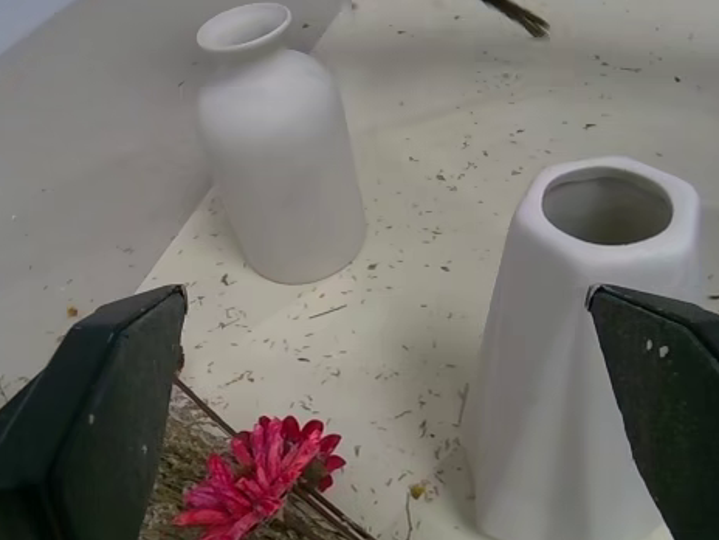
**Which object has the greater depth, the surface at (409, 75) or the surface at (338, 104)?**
the surface at (409, 75)

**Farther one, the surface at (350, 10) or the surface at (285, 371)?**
the surface at (350, 10)

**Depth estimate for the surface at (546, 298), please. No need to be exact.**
~15 centimetres

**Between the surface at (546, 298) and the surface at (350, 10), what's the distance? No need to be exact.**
~53 centimetres

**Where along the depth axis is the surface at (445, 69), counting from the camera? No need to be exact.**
~49 centimetres

